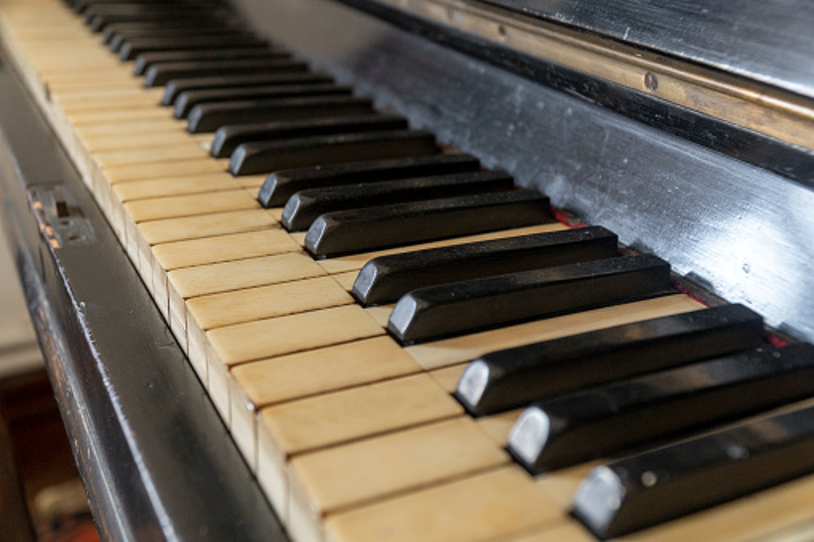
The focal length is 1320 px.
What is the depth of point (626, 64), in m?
0.37
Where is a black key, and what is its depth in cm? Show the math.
Position in the image: (603, 357)
Edge pixels: (456, 392), (760, 322)
Span in the image = sqrt((760 - 456)**2 + (392 - 322)**2) = 312 px
Real span ~ 7.5 cm
Depth = focal length * real span / span in the image = 1320 * 7.5 / 312 = 31.7 cm
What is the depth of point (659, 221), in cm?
38.1
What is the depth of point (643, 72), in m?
0.37
